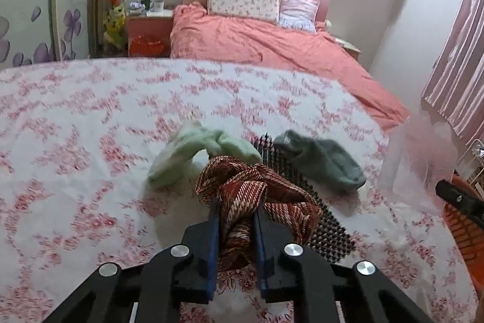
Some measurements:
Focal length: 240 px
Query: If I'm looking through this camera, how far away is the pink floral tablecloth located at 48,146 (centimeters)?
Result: Close to 19.4 cm.
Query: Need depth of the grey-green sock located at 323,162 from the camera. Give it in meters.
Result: The camera is 0.231 m from the grey-green sock located at 323,162.
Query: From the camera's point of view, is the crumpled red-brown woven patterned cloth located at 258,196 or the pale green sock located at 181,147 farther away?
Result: That's the pale green sock.
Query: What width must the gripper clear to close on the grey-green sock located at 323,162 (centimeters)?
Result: Just about 5.1 cm.
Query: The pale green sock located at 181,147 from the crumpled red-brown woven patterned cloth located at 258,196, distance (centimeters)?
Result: I'd say 9.3 cm.
